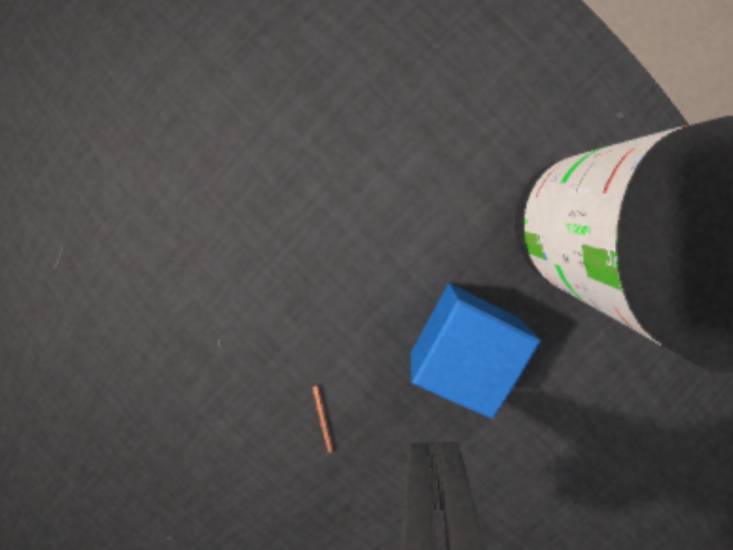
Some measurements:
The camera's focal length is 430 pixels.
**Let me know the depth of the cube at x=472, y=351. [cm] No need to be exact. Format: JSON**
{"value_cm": 15}

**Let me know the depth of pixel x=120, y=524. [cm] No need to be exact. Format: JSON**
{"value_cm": 23}

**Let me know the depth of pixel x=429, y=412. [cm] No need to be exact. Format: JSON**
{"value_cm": 20}

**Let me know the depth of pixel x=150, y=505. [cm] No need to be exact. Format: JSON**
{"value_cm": 22}

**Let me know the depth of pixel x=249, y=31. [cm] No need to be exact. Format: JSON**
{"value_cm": 17}

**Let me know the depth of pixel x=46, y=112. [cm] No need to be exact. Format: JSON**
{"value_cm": 19}

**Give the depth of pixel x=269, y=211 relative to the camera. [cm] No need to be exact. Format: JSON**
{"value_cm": 19}

